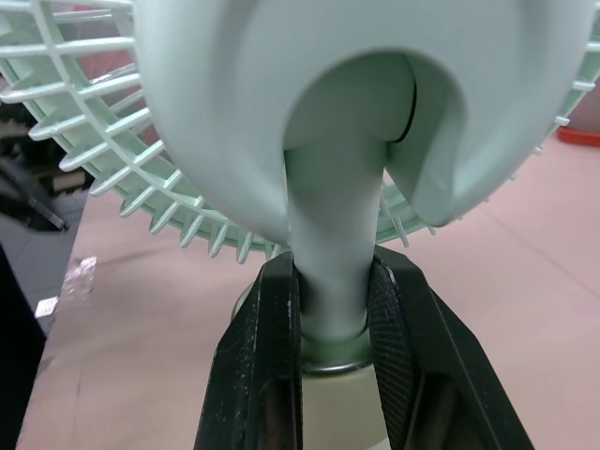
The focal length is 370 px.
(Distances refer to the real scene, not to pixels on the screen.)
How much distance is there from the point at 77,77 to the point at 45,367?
0.240 meters

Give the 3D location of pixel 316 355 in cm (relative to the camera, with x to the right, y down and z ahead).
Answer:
(0.4, 3.3, 9.1)

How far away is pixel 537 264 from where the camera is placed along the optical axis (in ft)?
0.935

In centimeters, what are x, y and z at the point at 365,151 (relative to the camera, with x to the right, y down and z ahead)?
(1.1, -1.3, 6.2)

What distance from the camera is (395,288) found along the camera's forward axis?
70 millimetres

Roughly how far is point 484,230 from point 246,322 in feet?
1.021

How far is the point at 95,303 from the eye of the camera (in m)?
0.281

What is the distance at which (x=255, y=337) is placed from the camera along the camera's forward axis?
62 mm

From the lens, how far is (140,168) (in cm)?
8.1

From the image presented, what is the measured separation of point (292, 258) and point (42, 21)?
0.065m

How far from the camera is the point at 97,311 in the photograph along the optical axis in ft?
0.896

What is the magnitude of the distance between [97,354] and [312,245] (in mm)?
232

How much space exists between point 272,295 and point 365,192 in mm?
26

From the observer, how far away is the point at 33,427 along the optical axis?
20.4cm

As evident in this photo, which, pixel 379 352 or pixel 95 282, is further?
pixel 95 282

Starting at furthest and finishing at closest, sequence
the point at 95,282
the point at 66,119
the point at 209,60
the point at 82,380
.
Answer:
the point at 95,282, the point at 82,380, the point at 66,119, the point at 209,60

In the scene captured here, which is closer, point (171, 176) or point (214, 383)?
point (214, 383)

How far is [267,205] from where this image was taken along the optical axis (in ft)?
0.188

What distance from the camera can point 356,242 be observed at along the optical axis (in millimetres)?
74

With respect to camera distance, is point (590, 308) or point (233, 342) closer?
point (233, 342)

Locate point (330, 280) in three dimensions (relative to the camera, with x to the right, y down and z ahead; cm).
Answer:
(0.7, 1.2, 8.0)

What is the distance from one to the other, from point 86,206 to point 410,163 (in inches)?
16.37

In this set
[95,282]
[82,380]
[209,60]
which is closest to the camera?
[209,60]
